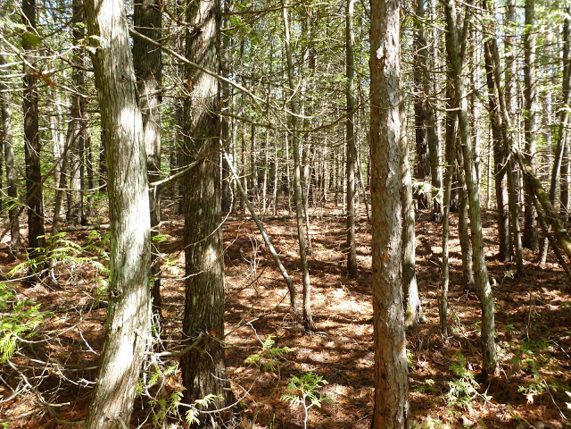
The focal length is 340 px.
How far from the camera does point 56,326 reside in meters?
5.75

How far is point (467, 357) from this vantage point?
241 inches

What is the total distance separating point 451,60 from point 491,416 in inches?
213

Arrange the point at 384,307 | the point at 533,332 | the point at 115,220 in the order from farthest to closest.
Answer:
1. the point at 533,332
2. the point at 384,307
3. the point at 115,220

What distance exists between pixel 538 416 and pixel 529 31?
7114mm

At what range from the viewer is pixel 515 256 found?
31.2ft

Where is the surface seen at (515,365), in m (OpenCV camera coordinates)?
(3.74, 2.46, 5.54)

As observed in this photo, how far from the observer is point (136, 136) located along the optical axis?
8.66 feet

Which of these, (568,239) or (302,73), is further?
(302,73)

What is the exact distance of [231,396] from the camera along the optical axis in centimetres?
438

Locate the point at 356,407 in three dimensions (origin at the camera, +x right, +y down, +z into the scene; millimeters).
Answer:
(1051, 2848, 5043)

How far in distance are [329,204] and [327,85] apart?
33.9ft

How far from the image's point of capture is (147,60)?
17.1 feet

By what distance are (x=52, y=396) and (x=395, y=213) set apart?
4.88 m

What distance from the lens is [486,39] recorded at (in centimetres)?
553

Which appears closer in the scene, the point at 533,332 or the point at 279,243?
the point at 533,332

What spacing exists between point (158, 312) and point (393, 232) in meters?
3.54

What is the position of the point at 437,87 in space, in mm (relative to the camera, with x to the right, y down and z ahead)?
(6095, -5094, 13641)

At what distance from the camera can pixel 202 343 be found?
13.1 feet

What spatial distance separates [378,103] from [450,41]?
9.87 feet

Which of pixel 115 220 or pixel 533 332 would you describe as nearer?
pixel 115 220

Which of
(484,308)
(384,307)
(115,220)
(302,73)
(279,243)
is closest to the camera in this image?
(115,220)

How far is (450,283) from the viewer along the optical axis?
889 cm
